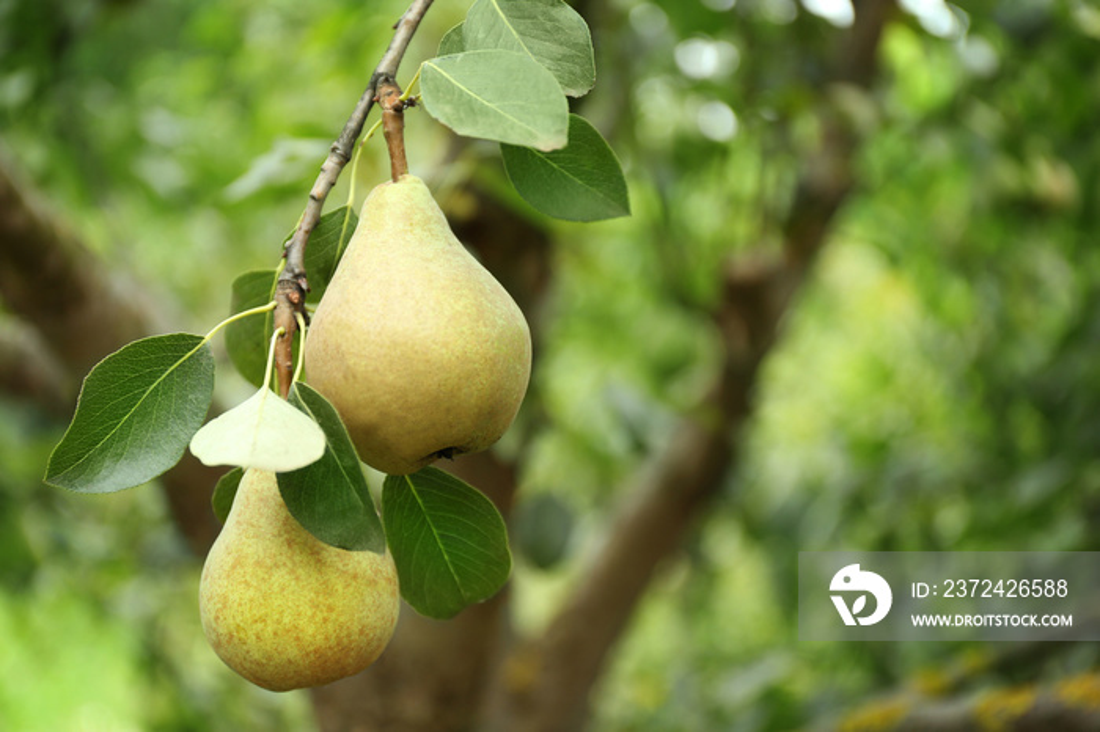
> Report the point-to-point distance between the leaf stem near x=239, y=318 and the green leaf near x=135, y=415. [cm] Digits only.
6.2
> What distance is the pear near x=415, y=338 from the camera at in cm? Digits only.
48.4
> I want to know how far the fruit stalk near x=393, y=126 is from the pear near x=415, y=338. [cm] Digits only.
7.5
